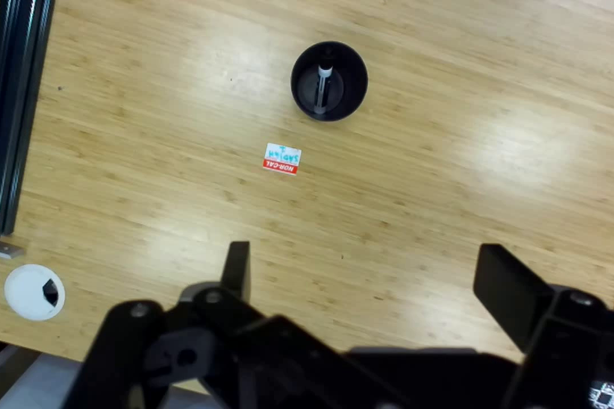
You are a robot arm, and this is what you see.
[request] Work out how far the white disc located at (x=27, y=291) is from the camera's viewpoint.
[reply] 66.0 cm.
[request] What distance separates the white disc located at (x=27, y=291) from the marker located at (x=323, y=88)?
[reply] 55.4 cm.
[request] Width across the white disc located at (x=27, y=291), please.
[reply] 9.6 cm.
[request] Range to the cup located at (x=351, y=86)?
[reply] 53.7 cm.
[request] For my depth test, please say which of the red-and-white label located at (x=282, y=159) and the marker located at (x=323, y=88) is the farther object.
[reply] The red-and-white label.
